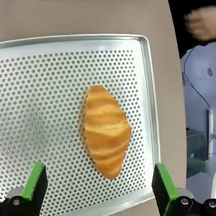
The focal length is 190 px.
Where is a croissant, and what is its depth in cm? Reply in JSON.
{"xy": [106, 131], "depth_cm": 25.3}
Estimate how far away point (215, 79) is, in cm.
166.4
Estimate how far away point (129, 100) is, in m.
0.322
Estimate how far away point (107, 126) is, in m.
0.254
